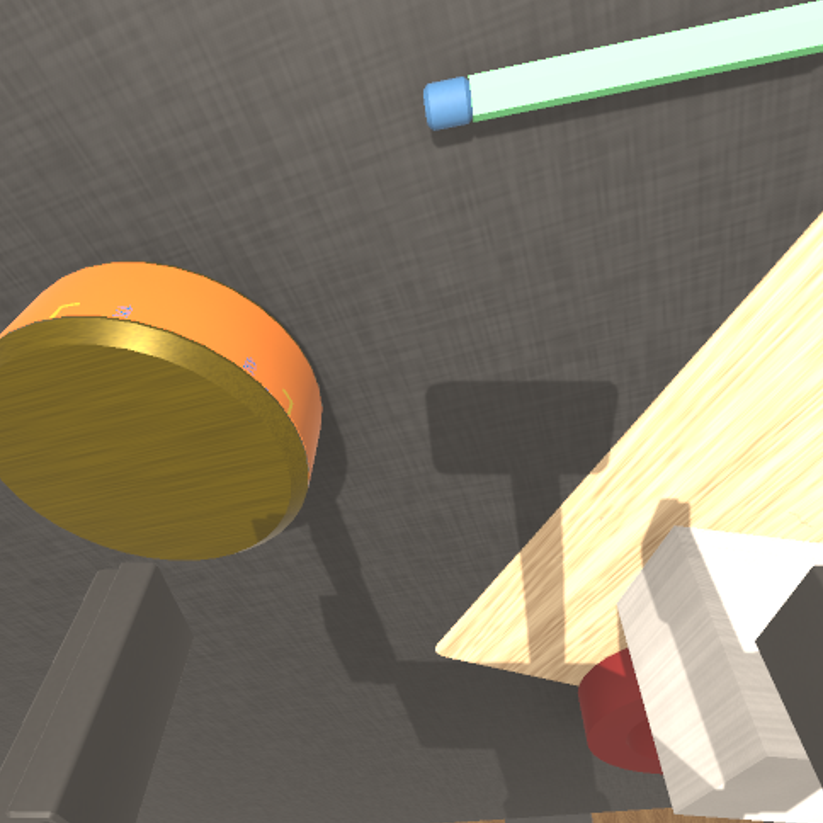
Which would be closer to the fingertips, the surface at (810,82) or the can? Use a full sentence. Of the two candidates, the surface at (810,82) and the can, the one nearest the TCP is the can.
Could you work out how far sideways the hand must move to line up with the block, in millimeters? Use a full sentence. To line the gripper up with the block, it needs to move 83 millimetres to the right.
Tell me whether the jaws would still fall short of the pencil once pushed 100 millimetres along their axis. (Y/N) N
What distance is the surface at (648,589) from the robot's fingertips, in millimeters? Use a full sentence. From the end effector fingertips to the surface at (648,589) it is 148 millimetres.
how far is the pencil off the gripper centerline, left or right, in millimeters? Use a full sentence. Seen from the wrist camera, the pencil is offset from the fingertips by 33 millimetres to the right.
